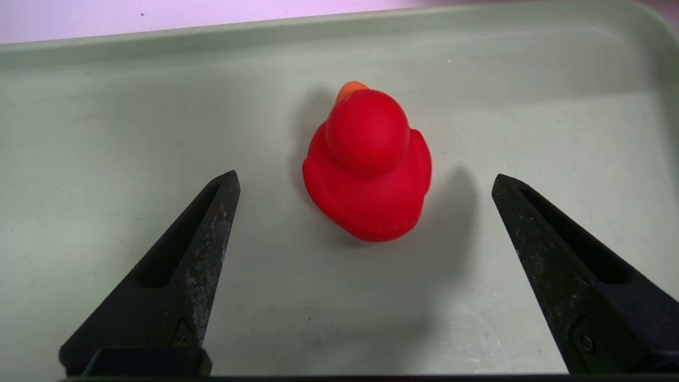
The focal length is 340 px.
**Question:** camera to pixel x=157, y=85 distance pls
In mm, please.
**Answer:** Roughly 144 mm.

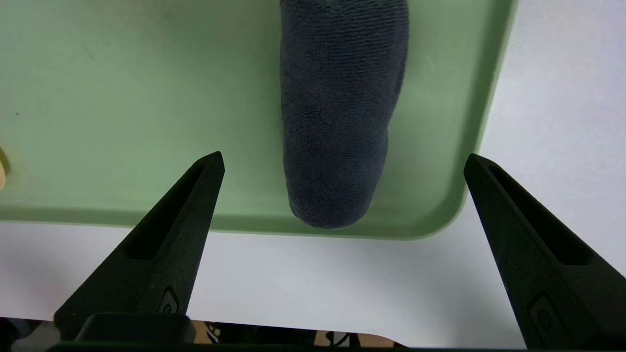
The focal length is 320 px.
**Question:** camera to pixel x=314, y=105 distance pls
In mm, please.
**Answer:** Roughly 137 mm.

